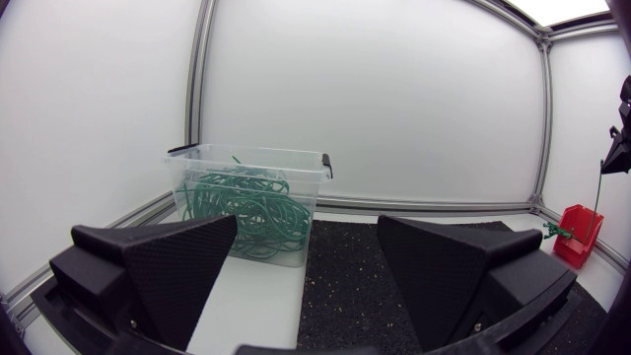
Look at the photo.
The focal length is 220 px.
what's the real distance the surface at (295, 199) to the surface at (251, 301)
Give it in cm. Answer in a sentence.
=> Measured in 3D, the distance from the surface at (295, 199) to the surface at (251, 301) is 16.1 cm.
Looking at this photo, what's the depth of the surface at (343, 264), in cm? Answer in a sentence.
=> The camera sees the surface at (343, 264) at a depth of 34.7 cm.
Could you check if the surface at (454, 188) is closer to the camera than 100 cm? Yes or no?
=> yes
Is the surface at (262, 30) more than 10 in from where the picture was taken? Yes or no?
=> yes
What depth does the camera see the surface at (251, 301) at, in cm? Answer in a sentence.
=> Seen from the camera, the surface at (251, 301) lies at a depth of 25.9 cm.
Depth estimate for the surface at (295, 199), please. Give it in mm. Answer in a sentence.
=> The z-distance from the camera to the surface at (295, 199) is 316 mm.
